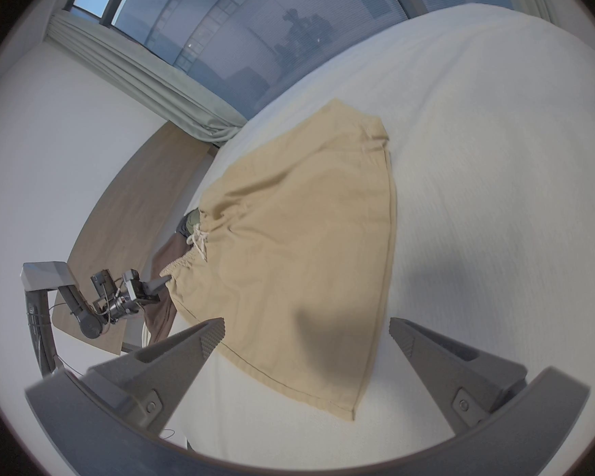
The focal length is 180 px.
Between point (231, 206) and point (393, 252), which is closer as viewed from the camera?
point (393, 252)

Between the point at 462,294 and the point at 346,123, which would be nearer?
the point at 462,294

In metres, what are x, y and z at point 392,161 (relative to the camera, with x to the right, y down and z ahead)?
(0.091, -0.073, 0.148)

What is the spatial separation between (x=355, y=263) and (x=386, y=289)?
0.106ft

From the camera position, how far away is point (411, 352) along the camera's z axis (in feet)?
0.21

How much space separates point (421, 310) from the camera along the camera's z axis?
0.09 metres

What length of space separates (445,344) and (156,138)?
1.48 meters

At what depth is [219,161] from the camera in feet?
2.98

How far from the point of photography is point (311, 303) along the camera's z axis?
14.8 cm

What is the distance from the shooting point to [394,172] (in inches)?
5.62

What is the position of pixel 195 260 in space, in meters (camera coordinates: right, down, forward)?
(-0.248, 0.055, 0.395)

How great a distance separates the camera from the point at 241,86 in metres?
0.94

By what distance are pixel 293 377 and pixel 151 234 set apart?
1.05 meters

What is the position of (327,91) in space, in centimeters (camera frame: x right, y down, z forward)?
(7.4, -37.1, 36.3)

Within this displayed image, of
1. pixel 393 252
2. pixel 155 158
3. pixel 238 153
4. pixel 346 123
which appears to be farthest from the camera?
pixel 155 158

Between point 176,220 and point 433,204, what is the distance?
115.9 cm

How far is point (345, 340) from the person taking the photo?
0.12 meters

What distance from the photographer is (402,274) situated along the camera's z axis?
0.11 meters

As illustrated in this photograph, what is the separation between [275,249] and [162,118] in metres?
1.48

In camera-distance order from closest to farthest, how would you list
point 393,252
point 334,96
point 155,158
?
point 393,252 → point 334,96 → point 155,158

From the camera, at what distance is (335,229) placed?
0.16 meters

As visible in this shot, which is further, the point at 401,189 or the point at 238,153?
the point at 238,153

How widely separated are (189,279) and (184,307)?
0.217ft
